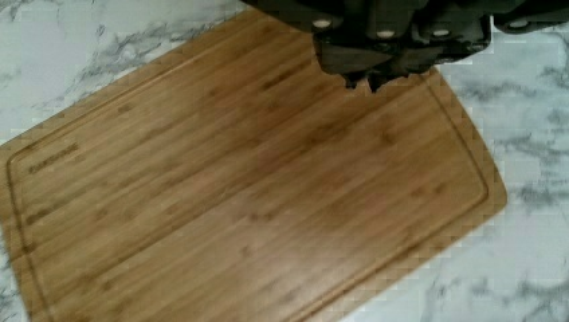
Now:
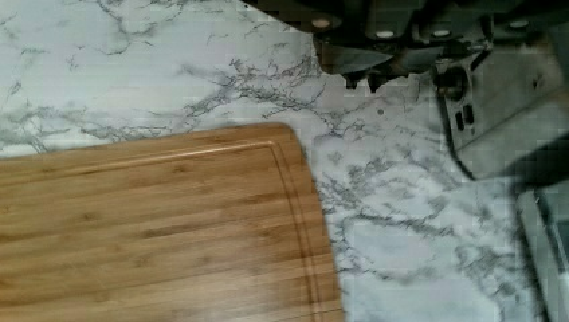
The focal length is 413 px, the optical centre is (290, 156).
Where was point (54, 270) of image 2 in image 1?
[204, 140]
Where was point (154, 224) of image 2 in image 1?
[266, 79]
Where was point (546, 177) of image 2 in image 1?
out of view
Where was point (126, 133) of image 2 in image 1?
[207, 30]
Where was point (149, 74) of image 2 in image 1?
out of view
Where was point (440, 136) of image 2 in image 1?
out of view
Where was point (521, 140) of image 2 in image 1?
out of view
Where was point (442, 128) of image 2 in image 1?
out of view
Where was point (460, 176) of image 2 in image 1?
out of view
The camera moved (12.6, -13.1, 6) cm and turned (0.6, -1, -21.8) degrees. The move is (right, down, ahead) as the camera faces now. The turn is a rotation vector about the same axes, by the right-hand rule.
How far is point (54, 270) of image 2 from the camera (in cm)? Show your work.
Match in image 1: (204, 140)
Lens distortion: small
With the camera's turn undone = (204, 140) rotated by (-0.6, 1, 21.8) degrees = (223, 115)
Parallax in x = 223 − 54 = 169 px
Pixels from centre = 223 − 290 = -67 px
Depth = (focal length × move right − pixels from centre × move ahead) / parallax = (413 × 12.6 − (-67) × 6) / 169 = (5203.8 − (-402)) / 169 = 5605.8 / 169 = 33.2 cm
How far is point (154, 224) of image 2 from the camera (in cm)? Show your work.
Match in image 1: (266, 79)
Lens distortion: small
With the camera's turn undone = (266, 79) rotated by (-0.6, 1, 21.8) degrees = (303, 81)
Parallax in x = 303 − 154 = 149 px
Pixels from centre = 303 − 290 = 13 px
Depth = (focal length × move right − pixels from centre × move ahead) / parallax = (413 × 12.6 − 13 × 6) / 149 = (5203.8 − 78) / 149 = 5125.8 / 149 = 34.4 cm
